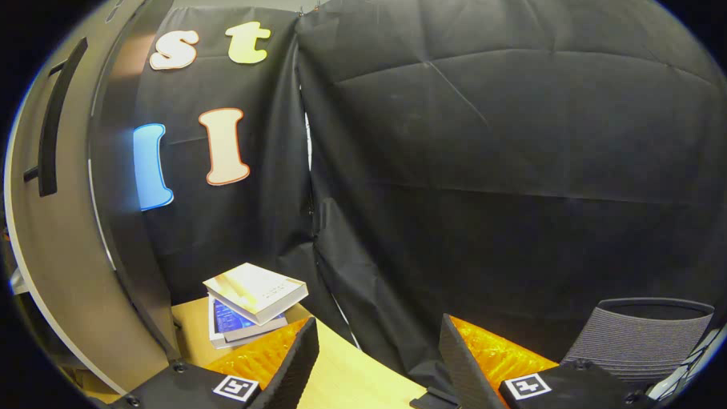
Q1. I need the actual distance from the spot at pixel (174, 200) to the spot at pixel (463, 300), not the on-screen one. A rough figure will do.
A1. about 95 cm

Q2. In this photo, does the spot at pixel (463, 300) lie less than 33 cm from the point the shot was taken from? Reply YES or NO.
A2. NO

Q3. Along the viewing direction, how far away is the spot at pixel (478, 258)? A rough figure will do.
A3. about 57 cm

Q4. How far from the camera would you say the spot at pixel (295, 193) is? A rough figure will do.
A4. about 97 cm

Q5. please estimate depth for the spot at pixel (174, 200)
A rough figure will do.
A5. about 65 cm

